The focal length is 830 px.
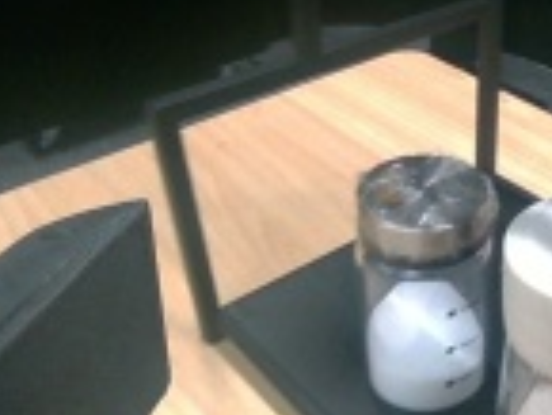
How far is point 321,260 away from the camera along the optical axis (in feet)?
1.654

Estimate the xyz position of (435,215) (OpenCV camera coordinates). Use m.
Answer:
(0.068, 0.003, 0.348)

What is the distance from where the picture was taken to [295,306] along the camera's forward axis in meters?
0.470

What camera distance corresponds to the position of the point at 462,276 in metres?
0.368

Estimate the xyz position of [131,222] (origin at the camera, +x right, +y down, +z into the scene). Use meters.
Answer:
(-0.014, 0.001, 0.093)

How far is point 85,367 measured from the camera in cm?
8.6

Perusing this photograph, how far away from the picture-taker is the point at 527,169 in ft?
1.915

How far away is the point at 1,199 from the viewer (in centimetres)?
60.8

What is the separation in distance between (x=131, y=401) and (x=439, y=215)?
0.267 m

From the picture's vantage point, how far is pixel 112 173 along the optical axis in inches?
24.55

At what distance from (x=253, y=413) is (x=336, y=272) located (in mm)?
100

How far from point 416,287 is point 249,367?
0.128 meters

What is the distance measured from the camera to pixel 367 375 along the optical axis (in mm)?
424

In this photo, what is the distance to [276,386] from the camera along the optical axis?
0.434 m

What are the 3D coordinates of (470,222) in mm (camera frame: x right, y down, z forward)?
(84, 7, 352)
